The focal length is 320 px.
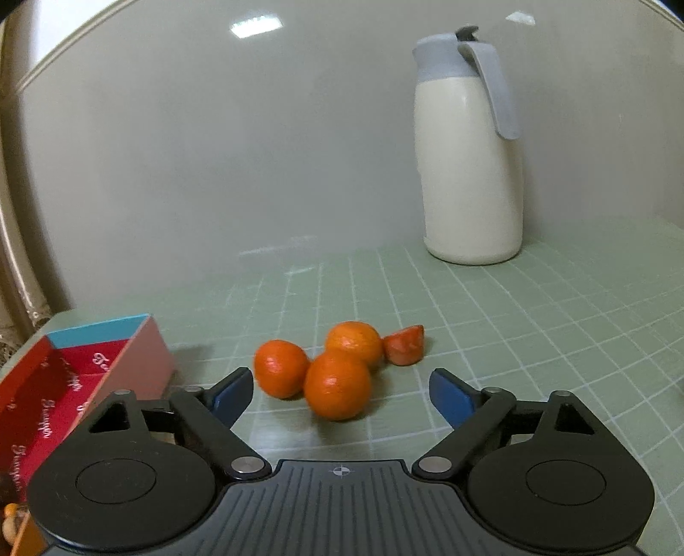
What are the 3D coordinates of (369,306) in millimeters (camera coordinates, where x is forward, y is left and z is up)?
(304, -26, -11)

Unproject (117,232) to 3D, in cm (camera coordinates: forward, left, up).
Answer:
(45.6, 39.4, 10.9)

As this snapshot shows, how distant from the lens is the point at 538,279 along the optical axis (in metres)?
0.287

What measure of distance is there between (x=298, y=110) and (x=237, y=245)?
0.722 feet

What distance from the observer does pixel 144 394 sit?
198 mm

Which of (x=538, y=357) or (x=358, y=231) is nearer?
(x=538, y=357)

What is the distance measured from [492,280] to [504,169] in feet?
0.388

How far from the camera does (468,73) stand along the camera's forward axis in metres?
0.246

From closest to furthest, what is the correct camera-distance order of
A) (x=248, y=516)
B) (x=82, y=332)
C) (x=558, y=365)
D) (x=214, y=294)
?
(x=248, y=516), (x=558, y=365), (x=82, y=332), (x=214, y=294)

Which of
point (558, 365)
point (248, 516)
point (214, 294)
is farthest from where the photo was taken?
point (214, 294)

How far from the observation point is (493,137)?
0.870 ft

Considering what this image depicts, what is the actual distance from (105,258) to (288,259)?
362 mm

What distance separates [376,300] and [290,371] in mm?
139

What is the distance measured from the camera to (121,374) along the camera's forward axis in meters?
0.176

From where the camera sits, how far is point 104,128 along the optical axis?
37.4 centimetres

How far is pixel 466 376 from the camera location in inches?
7.82

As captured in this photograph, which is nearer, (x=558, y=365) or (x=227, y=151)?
(x=558, y=365)

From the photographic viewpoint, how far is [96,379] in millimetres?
245

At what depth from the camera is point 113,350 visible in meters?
0.244

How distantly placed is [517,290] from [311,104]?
1.136ft

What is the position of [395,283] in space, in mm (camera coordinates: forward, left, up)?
(337, -56, 12)

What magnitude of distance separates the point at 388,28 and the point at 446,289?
366 millimetres

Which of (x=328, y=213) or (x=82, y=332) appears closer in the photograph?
(x=82, y=332)
